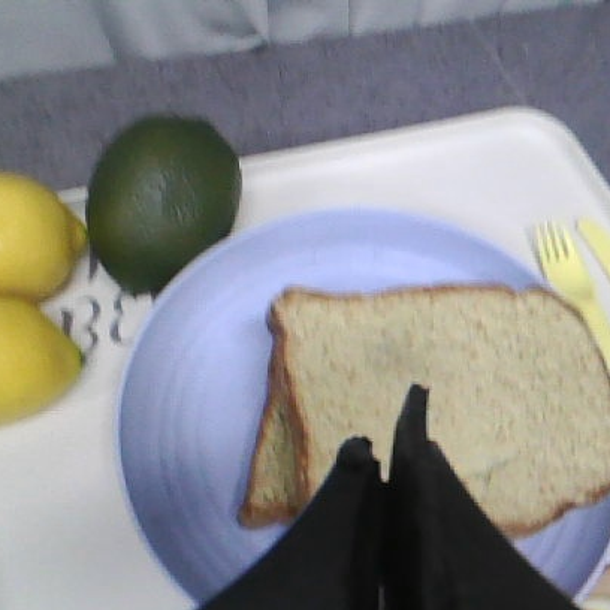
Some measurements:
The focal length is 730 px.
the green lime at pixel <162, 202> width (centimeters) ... 7.7
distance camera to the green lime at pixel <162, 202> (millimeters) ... 313
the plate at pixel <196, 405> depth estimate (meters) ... 0.334
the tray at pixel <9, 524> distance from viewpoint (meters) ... 0.295
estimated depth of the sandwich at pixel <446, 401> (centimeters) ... 29.2
